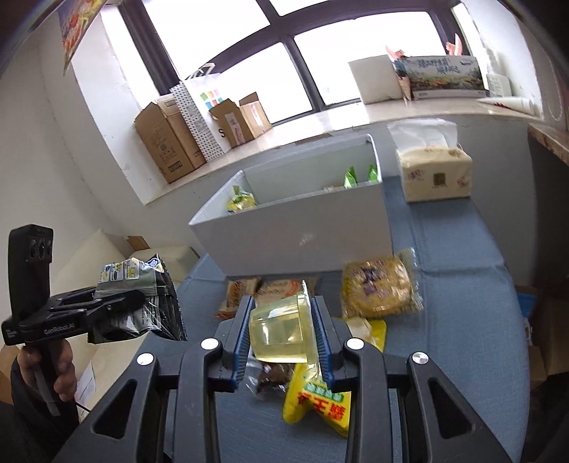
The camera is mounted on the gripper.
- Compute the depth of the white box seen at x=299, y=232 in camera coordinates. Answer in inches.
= 10.6
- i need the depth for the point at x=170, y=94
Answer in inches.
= 27.8
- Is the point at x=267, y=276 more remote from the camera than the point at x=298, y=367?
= yes
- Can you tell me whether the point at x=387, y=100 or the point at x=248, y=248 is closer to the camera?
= point at x=248, y=248
